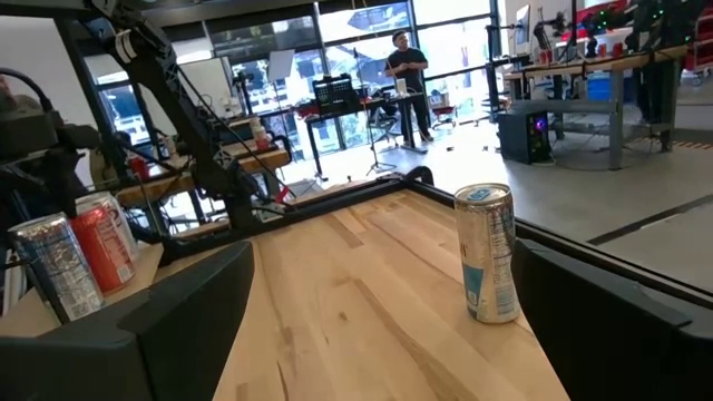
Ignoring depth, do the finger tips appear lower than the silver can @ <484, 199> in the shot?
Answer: Yes.
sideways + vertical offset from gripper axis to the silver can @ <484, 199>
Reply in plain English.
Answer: The gripper should go 0.10 meters to the right and 0.06 meters down.
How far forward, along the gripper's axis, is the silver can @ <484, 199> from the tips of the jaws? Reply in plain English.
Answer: It's 0.21 meters.
